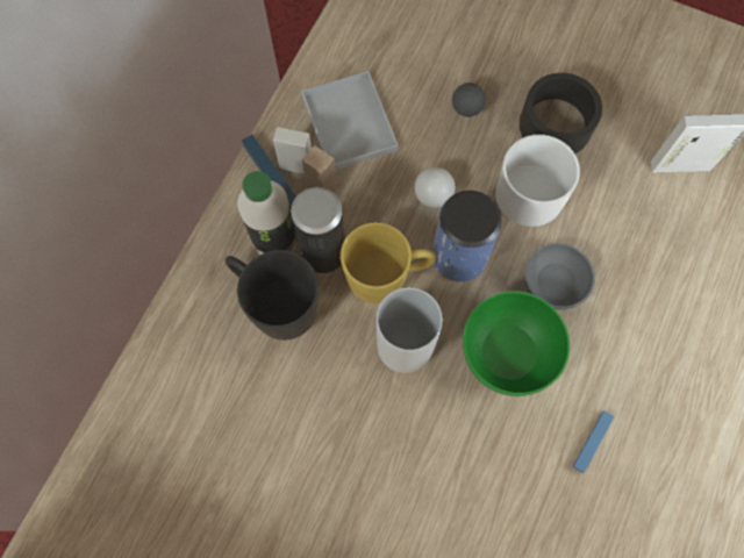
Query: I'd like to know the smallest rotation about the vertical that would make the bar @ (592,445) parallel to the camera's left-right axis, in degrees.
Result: 57 degrees
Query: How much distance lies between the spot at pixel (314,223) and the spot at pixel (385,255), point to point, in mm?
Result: 148 mm
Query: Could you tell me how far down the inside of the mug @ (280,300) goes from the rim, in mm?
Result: 75 mm
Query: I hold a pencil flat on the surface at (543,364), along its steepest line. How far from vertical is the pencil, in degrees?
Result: 45 degrees
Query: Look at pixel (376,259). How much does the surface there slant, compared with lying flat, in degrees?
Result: 0 degrees
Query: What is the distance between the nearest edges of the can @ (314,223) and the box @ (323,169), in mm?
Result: 44 mm
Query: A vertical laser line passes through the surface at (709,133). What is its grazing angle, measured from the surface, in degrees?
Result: 1 degree
